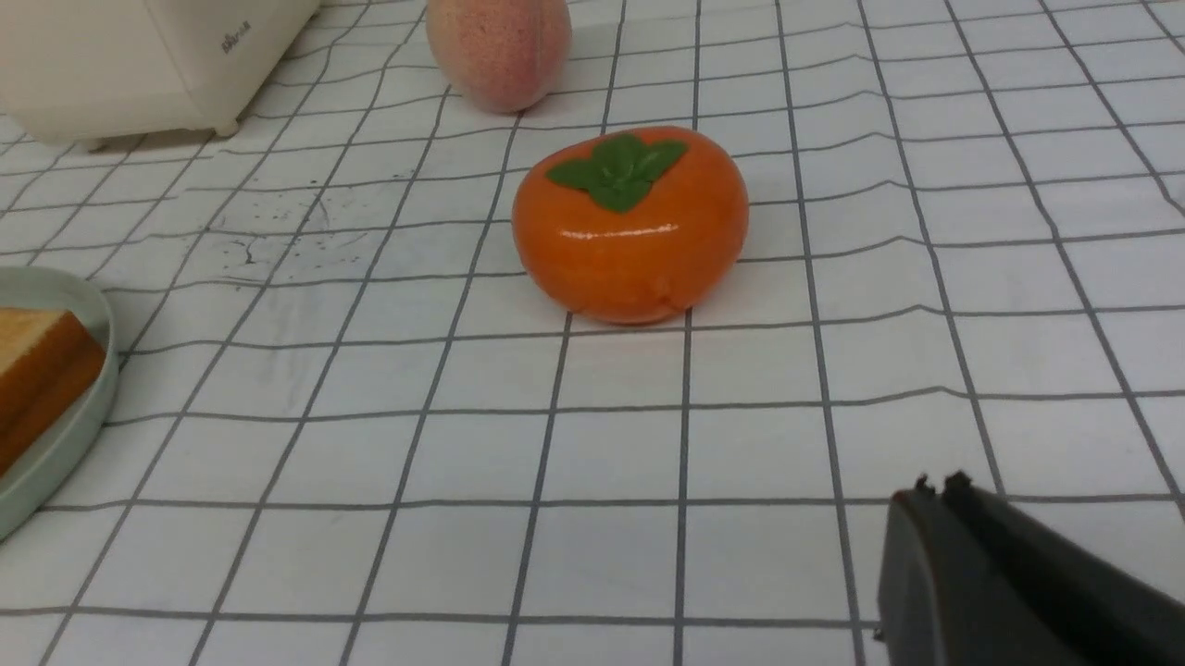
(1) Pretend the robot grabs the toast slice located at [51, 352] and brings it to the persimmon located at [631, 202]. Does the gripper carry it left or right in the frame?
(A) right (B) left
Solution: (A)
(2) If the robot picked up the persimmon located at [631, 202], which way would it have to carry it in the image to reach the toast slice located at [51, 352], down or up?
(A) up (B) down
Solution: (B)
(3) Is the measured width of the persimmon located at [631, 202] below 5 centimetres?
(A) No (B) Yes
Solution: (A)
